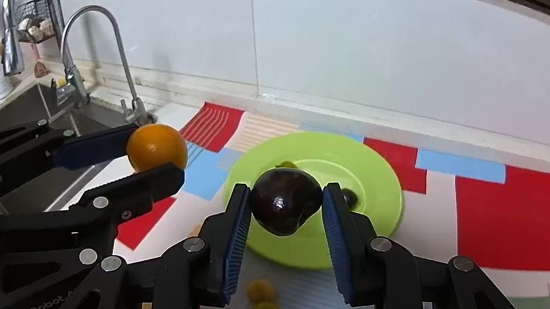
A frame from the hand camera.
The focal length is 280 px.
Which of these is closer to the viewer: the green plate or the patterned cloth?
The patterned cloth is closest.
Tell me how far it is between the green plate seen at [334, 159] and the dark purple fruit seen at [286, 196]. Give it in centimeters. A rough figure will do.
Best guess: 29 cm.
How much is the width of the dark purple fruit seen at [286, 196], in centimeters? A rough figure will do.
Probably around 3 cm.
